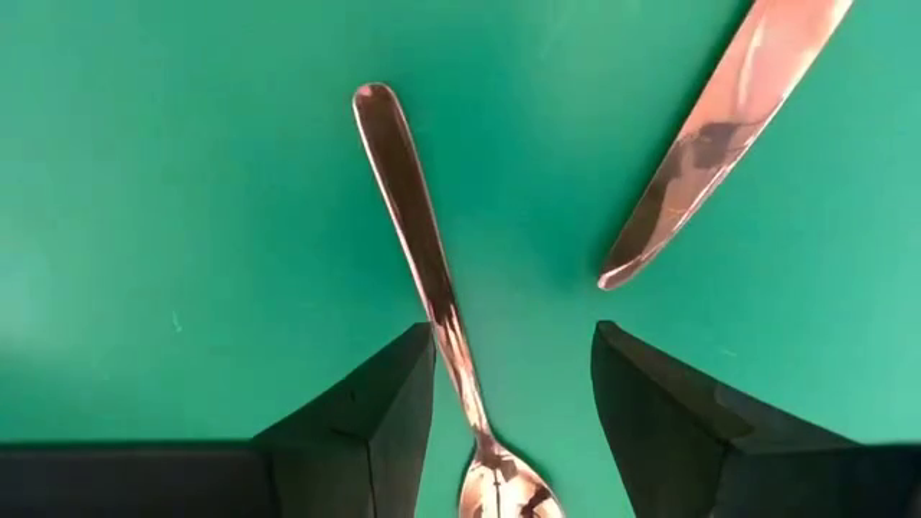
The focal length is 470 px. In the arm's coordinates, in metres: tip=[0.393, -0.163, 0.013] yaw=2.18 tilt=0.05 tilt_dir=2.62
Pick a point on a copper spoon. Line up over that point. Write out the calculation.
Copper spoon: at (425, 274)
Going straight down, the gripper lands at: (500, 313)
Offset right in the image ≈ -0.019 m
Offset up in the image ≈ 0.012 m
Image right, in the arm's axes = (cos(yaw), sin(yaw)) = (cos(2.18), sin(2.18)) = (-0.572, 0.820)
Image up, in the arm's axes = (-sin(yaw), cos(yaw)) = (-0.820, -0.572)
Move = offset right × image right + offset up × image up = -0.019 × (-0.572, 0.820) + 0.012 × (-0.820, -0.572) = (0.001, -0.022) m
Goal = tip + move = (0.393, -0.163) + (0.001, -0.022) = (0.394, -0.185) m
Length of the move = √(0.001² + (-0.022)²) = 0.022 m
Lined up before moving (within 0.02 m)? 0.022 ≥ 0.02, so no
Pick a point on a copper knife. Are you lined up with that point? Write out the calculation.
Copper knife: at (720, 137)
Going straight down, the gripper lands at: (500, 313)
Offset right in the image ≈ 0.050 m
Offset up in the image ≈ 0.046 m
Image right, in the arm's axes = (cos(yaw), sin(yaw)) = (cos(2.18), sin(2.18)) = (-0.572, 0.820)
Image up, in the arm's axes = (-sin(yaw), cos(yaw)) = (-0.820, -0.572)
Move = offset right × image right + offset up × image up = 0.050 × (-0.572, 0.820) + 0.046 × (-0.820, -0.572) = (-0.066, 0.015) m
Goal = tip + move = (0.393, -0.163) + (-0.066, 0.015) = (0.327, -0.148) m
Length of the move = √((-0.066)² + 0.015²) = 0.068 m
Lined up (within 0.02 m)? 0.068 ≥ 0.02, so no
